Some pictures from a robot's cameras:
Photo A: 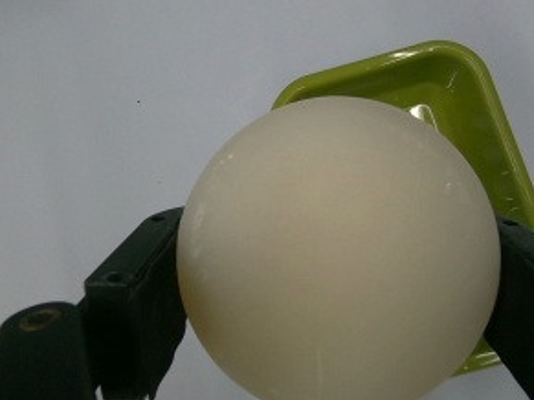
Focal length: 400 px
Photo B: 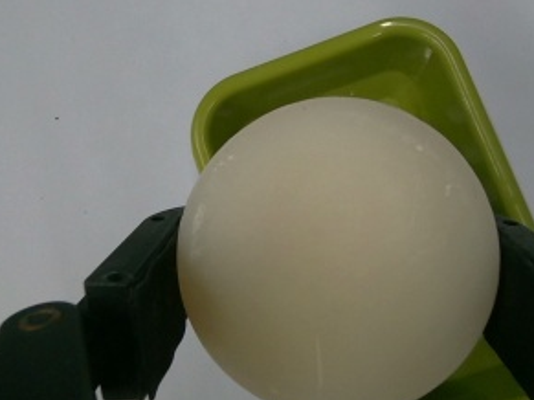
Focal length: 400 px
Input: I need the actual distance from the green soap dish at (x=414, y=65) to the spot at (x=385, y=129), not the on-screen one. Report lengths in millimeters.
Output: 77 millimetres
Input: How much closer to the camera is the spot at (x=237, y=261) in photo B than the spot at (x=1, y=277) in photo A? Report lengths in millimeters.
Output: 138 millimetres
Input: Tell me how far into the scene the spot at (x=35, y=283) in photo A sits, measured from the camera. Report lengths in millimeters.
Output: 207 millimetres
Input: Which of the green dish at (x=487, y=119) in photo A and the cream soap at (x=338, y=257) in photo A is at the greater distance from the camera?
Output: the green dish
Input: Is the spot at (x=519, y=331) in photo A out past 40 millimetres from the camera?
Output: yes
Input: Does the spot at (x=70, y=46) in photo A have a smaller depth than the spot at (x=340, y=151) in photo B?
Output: no
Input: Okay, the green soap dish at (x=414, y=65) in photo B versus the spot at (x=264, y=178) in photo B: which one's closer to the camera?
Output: the spot at (x=264, y=178) in photo B
